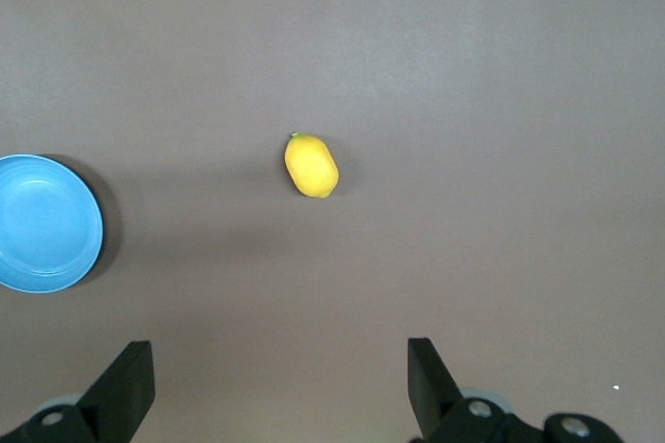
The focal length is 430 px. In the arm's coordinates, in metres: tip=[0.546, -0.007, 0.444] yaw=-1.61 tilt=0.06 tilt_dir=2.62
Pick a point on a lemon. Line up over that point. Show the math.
Lemon: at (311, 167)
Spot straight below the gripper: (306, 184)
Offset right in the picture: about 0.006 m
Offset up in the picture: about 0.021 m
Picture right, in the arm's axes = (cos(yaw), sin(yaw)) = (cos(-1.61), sin(-1.61)) = (-0.039, -0.999)
Picture up, in the arm's axes = (-sin(yaw), cos(yaw)) = (0.999, -0.039)
Move = offset right * picture right + offset up * picture up = 0.006 * (-0.039, -0.999) + 0.021 * (0.999, -0.039) = (0.021, -0.007) m
New position = tip + move = (0.546, -0.007) + (0.021, -0.007) = (0.567, -0.014) m
Length of the move = sqrt(0.021^2 + (-0.007)^2) = 0.022 m
Lined up before the move (within 0.02 m)? 0.022 >= 0.02, so no
